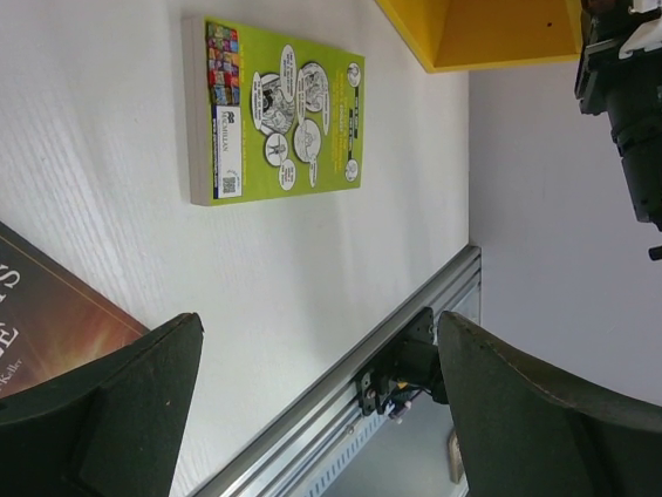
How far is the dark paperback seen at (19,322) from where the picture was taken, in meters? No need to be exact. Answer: 0.26 meters or so.
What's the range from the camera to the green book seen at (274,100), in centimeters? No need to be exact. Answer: I'd estimate 37 centimeters.
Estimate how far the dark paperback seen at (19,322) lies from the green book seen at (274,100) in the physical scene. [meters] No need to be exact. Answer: About 0.24 meters.
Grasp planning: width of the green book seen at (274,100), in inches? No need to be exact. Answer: Probably around 5 inches.
